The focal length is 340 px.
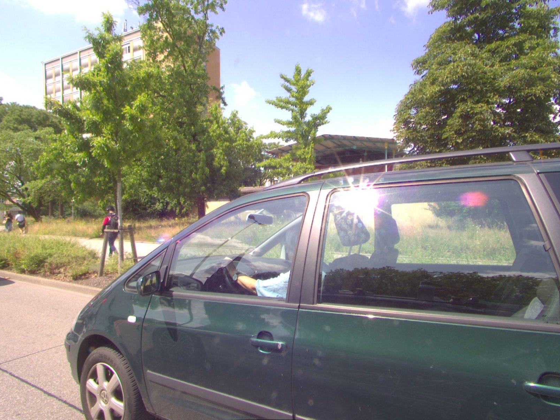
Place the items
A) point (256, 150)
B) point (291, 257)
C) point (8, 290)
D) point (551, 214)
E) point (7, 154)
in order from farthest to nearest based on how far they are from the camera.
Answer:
point (7, 154), point (256, 150), point (8, 290), point (291, 257), point (551, 214)

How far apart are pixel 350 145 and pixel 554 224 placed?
4864cm

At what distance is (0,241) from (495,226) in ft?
41.4

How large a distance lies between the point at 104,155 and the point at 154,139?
1.39m

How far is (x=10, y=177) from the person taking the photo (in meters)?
26.4

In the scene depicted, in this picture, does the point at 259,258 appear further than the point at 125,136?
No

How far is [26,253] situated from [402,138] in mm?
13032

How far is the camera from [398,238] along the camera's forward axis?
1491 mm

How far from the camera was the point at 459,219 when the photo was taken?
57.7 inches

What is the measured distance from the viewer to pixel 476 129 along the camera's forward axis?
12.4m

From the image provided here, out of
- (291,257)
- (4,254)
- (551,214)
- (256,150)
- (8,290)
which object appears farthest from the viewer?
(256,150)

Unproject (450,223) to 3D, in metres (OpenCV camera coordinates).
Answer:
(0.67, 0.05, 1.37)

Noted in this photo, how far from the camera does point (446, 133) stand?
13.6 metres

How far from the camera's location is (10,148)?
26.4 meters

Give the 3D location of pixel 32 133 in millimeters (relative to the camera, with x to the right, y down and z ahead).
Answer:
(-21014, -6256, 28579)

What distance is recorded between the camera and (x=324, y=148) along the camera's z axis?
4924 cm

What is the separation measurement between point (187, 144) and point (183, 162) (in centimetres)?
1048

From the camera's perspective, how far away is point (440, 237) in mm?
1369

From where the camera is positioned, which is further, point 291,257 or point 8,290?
point 8,290

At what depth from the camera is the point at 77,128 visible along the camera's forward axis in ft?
23.7

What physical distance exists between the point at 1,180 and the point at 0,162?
534 centimetres

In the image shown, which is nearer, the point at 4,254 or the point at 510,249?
the point at 510,249

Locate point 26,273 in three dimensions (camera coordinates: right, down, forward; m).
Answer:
(-6.63, 1.59, 8.73)
